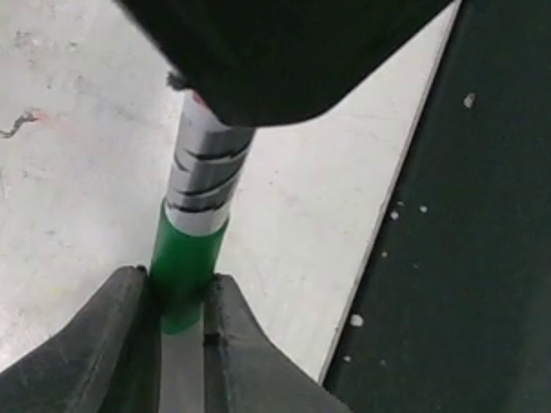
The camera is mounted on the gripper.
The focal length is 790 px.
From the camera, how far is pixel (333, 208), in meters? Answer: 0.170 meters
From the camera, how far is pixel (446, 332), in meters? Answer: 0.171 meters
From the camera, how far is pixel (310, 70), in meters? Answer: 0.072 meters
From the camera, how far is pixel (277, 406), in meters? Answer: 0.083 meters
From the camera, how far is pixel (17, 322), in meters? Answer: 0.150 meters
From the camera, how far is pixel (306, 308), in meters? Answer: 0.164 meters
